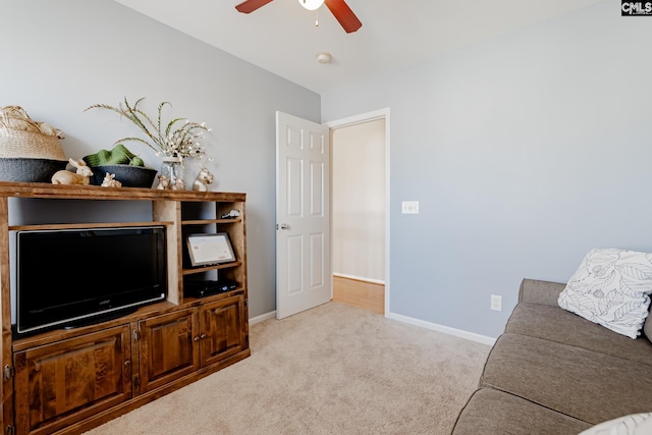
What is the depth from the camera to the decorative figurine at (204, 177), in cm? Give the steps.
Edge pixels: (205, 166), (194, 190)
Physical span across the view ≈ 20.2 cm
Apparent span = √((205 − 194)² + (190 − 166)²) = 26 px
Focal length ≈ 300 px
Distance = focal length × physical span / apparent span = 300 × 20.2 / 26 = 233.1 cm
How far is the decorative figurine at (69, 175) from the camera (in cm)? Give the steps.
Edge pixels: (53, 174), (92, 175)
Physical span across the view ≈ 21.3 cm
Apparent span = √((92 − 53)² + (175 − 174)²) = 39 px
Distance = focal length × physical span / apparent span = 300 × 21.3 / 39 = 163.8 cm
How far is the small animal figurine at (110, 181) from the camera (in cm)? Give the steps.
Edge pixels: (100, 185), (121, 185)
Physical span across the view ≈ 12.1 cm
Apparent span = 121 − 100 = 21 px
Distance = focal length × physical span / apparent span = 300 × 12.1 / 21 = 172.9 cm
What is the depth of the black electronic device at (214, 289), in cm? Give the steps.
Edge pixels: (183, 289), (237, 286)
Physical span across the view ≈ 39.0 cm
Apparent span = √((237 − 183)² + (289 − 286)²) = 54 px
Distance = focal length × physical span / apparent span = 300 × 39.0 / 54 = 216.7 cm
